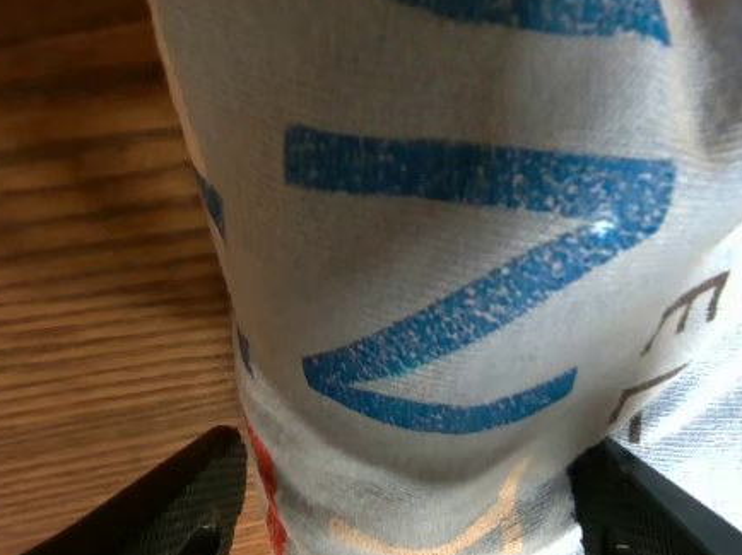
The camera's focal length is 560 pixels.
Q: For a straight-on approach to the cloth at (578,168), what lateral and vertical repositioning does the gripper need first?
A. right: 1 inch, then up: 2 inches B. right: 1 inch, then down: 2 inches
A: A. right: 1 inch, then up: 2 inches
